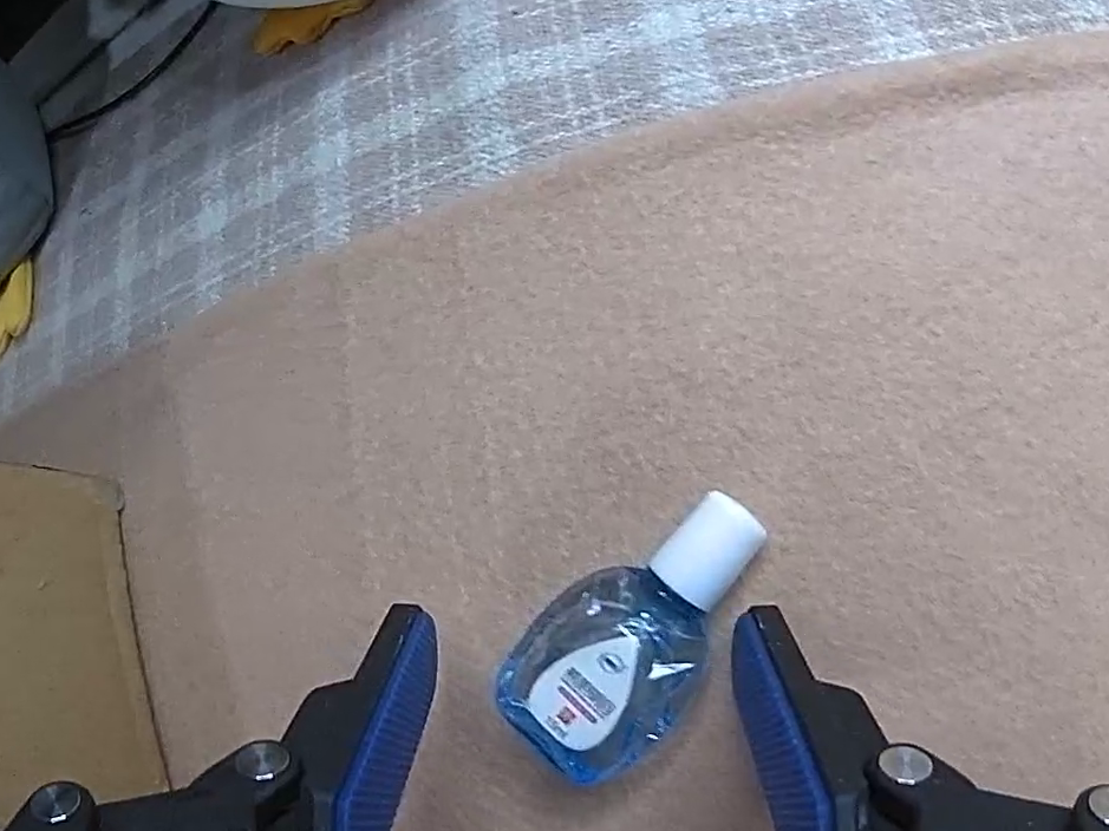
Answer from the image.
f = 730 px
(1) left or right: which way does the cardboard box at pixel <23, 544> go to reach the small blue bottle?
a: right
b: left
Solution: a
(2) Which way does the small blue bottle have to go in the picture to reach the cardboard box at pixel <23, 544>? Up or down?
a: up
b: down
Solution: a
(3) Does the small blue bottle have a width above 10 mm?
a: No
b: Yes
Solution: b
